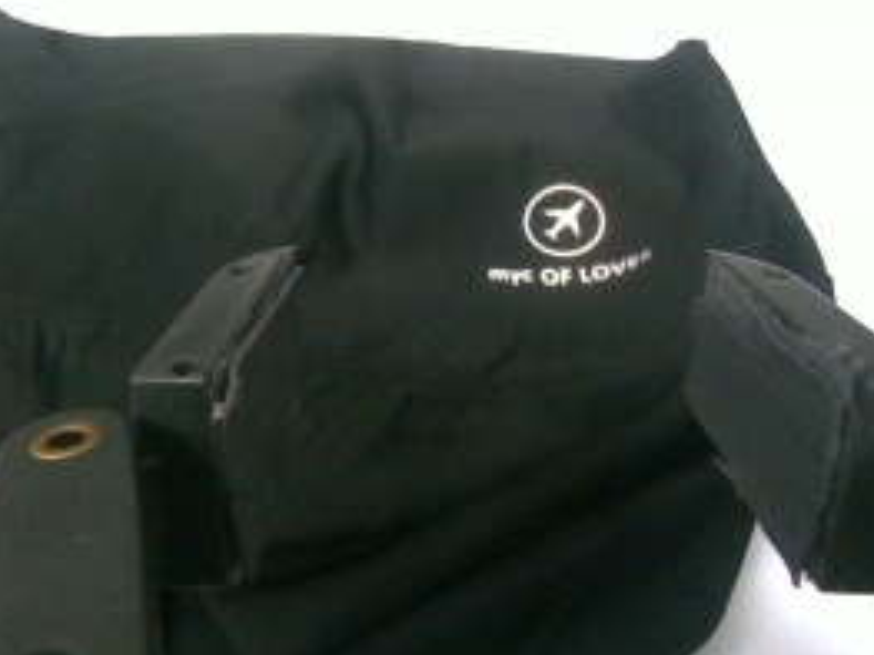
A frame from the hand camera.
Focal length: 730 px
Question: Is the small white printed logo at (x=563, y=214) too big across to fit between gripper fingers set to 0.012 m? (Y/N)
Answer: Y.

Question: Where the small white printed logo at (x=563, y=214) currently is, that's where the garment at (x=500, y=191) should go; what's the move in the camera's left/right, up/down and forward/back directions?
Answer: Right 0.018 m, then down 0.008 m, then back 0.007 m.

